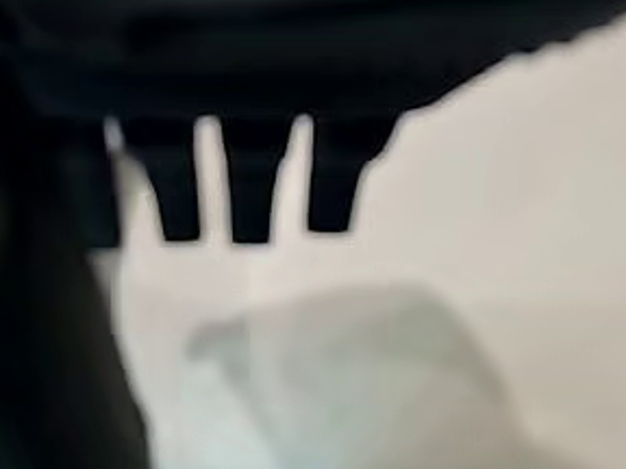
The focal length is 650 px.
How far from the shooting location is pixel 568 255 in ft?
0.837

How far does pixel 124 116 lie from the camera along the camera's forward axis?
0.075 meters

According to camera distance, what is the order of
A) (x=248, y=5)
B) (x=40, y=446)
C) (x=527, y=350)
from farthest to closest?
1. (x=527, y=350)
2. (x=40, y=446)
3. (x=248, y=5)

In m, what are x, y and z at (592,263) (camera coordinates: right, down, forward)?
(0.101, 0.011, 0.252)

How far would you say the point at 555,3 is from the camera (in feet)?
0.224

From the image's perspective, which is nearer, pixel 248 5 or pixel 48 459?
pixel 248 5

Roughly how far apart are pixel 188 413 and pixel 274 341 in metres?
0.053

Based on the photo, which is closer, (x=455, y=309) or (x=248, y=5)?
(x=248, y=5)

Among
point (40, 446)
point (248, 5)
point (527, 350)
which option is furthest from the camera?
point (527, 350)

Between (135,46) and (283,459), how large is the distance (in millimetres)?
246

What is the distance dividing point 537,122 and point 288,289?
122 mm

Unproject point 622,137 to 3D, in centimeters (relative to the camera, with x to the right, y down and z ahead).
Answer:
(11.8, -3.7, 26.8)

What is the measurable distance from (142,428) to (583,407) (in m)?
0.185

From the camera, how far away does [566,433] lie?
25.0 centimetres

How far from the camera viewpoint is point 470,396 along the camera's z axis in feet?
0.838

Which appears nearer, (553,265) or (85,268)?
(85,268)

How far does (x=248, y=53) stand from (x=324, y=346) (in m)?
0.213

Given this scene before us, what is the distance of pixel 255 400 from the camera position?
27.7cm

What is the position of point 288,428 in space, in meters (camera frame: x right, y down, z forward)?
(-0.011, 0.082, 0.276)

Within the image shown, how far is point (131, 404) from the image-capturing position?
10.6 centimetres

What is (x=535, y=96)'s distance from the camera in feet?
0.930

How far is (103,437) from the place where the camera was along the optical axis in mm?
99

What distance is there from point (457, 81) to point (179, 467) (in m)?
0.263
